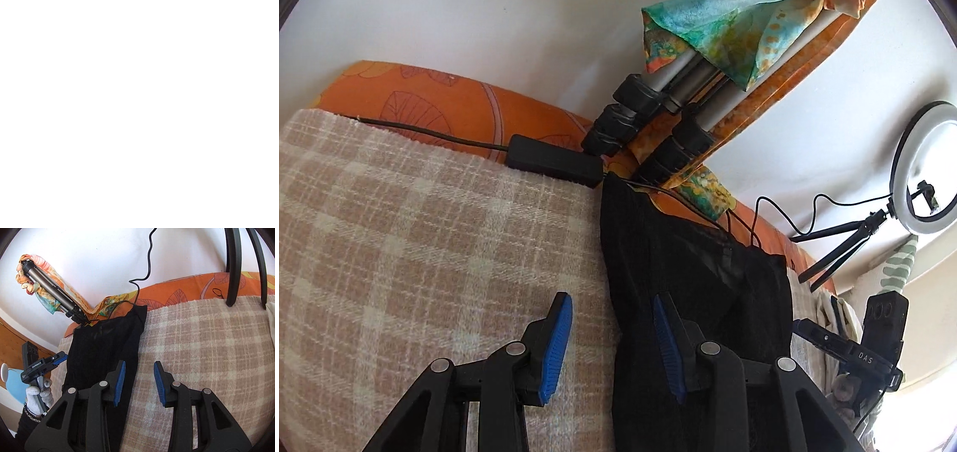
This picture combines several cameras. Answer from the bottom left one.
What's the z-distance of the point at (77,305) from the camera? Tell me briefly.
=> Approximately 26.8 cm.
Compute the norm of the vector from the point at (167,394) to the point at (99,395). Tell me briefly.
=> About 4.8 cm.
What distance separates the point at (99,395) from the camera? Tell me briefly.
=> About 6.4 cm from the camera.
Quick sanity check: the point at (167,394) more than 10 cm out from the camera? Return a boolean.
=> False
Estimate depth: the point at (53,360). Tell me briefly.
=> 21.6 cm from the camera.
